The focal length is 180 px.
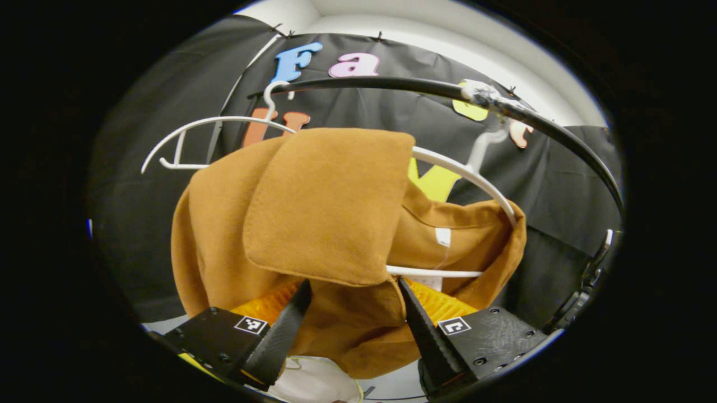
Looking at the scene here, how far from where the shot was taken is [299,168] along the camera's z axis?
0.075 m

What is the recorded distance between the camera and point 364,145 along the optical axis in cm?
7.9

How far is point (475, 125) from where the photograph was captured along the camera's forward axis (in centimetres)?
54.7

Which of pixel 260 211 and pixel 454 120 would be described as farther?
pixel 454 120

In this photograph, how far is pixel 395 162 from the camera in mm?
78

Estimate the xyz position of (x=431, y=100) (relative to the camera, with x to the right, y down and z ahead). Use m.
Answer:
(0.292, -0.474, 0.556)

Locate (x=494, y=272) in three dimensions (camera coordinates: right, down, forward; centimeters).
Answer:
(12.6, 7.1, 11.9)

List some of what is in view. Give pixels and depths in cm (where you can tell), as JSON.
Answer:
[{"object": "black rail", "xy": [392, 84], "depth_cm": 12.7}, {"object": "white hanger", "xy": [465, 173]}]

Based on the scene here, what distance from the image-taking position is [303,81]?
18.4 cm

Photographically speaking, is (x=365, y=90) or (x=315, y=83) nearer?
(x=315, y=83)

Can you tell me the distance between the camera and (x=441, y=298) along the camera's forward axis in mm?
90

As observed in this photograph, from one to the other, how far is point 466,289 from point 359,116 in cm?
69.1

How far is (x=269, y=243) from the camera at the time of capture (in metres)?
0.066

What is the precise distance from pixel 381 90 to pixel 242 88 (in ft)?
2.260

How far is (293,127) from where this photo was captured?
640 millimetres

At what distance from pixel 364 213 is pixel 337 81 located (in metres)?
0.184

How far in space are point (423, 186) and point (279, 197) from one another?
61.8 cm

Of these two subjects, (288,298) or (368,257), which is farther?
(288,298)
